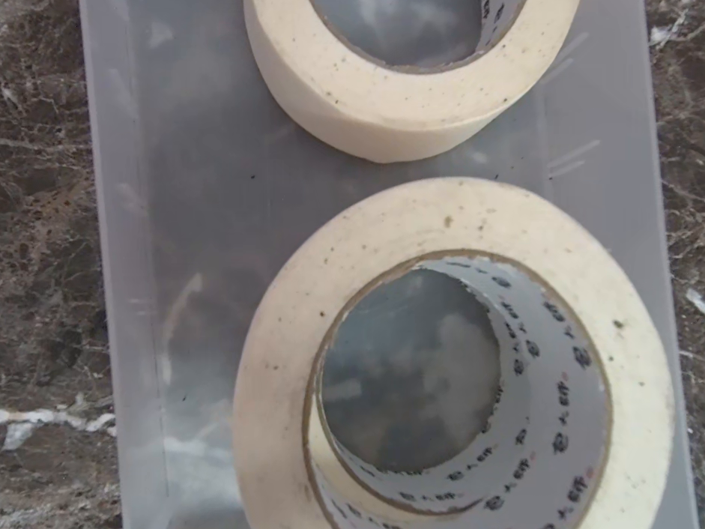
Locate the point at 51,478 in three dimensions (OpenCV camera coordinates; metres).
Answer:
(-0.116, 0.077, 0.179)

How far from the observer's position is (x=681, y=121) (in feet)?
0.77

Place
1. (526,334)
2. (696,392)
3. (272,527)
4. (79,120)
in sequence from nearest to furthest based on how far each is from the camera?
1. (272,527)
2. (526,334)
3. (79,120)
4. (696,392)

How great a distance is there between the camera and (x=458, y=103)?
0.17 meters

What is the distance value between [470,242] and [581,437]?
0.06 meters

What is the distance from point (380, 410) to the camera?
0.20 m

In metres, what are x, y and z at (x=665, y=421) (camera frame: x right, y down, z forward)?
(0.080, 0.038, 0.138)

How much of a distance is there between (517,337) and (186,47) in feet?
0.52

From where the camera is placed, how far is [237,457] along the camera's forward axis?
11.9cm

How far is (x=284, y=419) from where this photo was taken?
0.12 meters

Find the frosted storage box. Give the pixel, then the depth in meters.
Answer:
(204,198), 0.195 meters

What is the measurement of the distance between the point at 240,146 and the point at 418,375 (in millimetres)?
111

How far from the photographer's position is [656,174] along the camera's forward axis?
0.538ft

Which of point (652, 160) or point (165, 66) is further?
point (165, 66)

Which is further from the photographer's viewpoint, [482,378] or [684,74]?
[684,74]

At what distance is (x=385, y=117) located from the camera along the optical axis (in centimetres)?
16.9

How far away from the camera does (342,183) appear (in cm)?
20.4

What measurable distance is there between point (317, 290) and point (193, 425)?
9.8 cm
